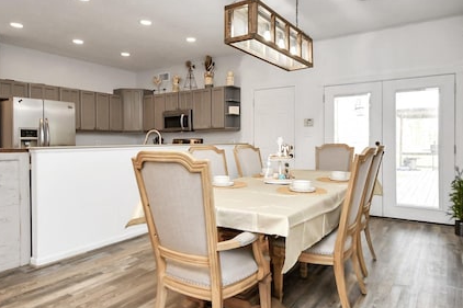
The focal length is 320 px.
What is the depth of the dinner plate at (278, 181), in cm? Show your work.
Opposite edges: (263, 181), (291, 182)
True span: about 23.8 cm
Span in pixels = sqrt((291 - 263)^2 + (182 - 181)^2) = 28 px
Depth = focal length * true span / span in pixels = 320 * 23.8 / 28 = 272.0 cm
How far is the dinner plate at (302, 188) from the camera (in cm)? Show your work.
Opposite edges: (288, 187), (315, 189)
True span: about 19.1 cm
Span in pixels = sqrt((315 - 288)^2 + (189 - 187)^2) = 27 px
Depth = focal length * true span / span in pixels = 320 * 19.1 / 27 = 226.4 cm
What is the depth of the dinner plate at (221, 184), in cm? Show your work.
Opposite edges: (212, 184), (233, 184)
True span: about 16.5 cm
Span in pixels = 233 - 212 = 21 px
Depth = focal length * true span / span in pixels = 320 * 16.5 / 21 = 251.4 cm
